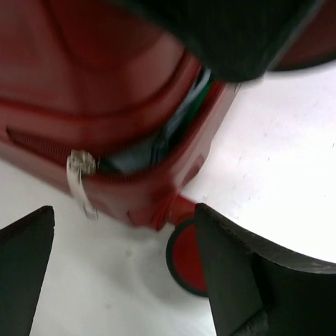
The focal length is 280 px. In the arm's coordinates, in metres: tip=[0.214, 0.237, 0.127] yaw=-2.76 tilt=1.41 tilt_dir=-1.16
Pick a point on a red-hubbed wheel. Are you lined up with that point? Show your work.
Red-hubbed wheel: at (184, 258)
Spot straight below the gripper: (148, 259)
Error right in the image ≈ 0.029 m
Error up in the image ≈ -0.013 m
Image right, in the arm's axes = (cos(yaw), sin(yaw)) = (cos(-2.76), sin(-2.76)) = (-0.928, -0.372)
Image up, in the arm's axes = (-sin(yaw), cos(yaw)) = (0.372, -0.928)
Move = error right × image right + error up × image up = 0.029 × (-0.928, -0.372) + (-0.013) × (0.372, -0.928) = (-0.032, 0.001) m
Goal = tip + move = (0.214, 0.237) + (-0.032, 0.001) = (0.182, 0.238) m
Length of the move = √((-0.032)² + 0.001²) = 0.032 m
Lined up (within 0.02 m)? 0.032 ≥ 0.02, so no
